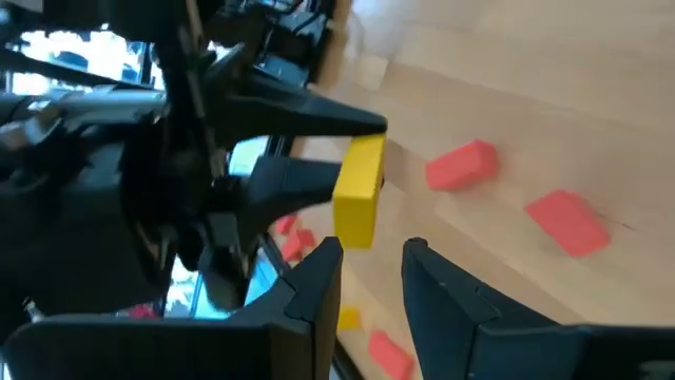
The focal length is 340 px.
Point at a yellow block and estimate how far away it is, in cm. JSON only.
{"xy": [360, 179], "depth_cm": 14.0}
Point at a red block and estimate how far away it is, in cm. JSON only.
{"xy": [561, 211], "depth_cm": 25.1}
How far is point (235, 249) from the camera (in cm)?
18.6
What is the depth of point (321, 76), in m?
0.617
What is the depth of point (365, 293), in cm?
46.1
